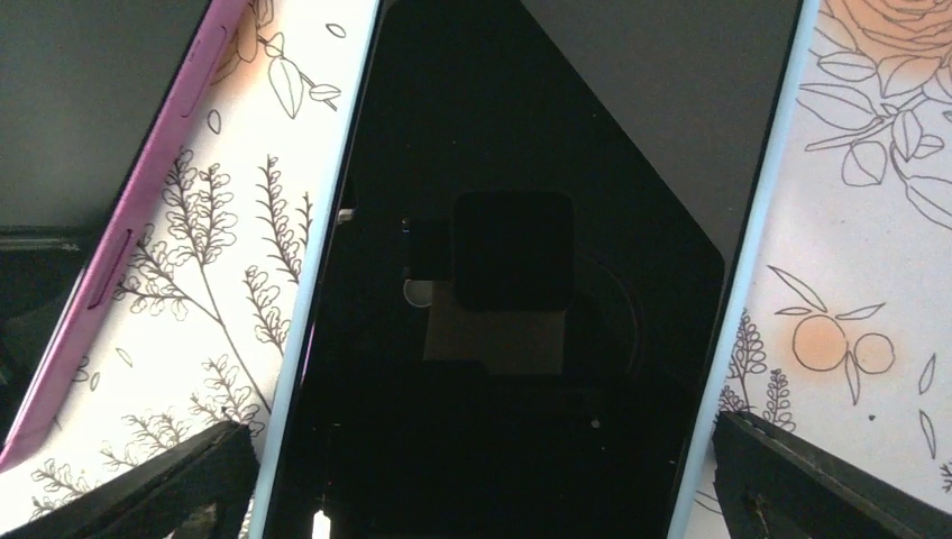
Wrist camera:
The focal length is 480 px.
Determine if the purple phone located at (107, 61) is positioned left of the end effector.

yes

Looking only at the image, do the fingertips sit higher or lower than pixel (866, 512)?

In the image, the fingertips appear higher than pixel (866, 512).

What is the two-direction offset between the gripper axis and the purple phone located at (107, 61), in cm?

In the tool frame, pointing the fingers straight at the purple phone located at (107, 61) calls for a shift of 7.1 cm left and 6.9 cm up.

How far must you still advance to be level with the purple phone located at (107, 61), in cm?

The gripper's remaining advance to be level with the purple phone located at (107, 61) is 2.3 cm.

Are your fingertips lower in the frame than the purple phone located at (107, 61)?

Yes.

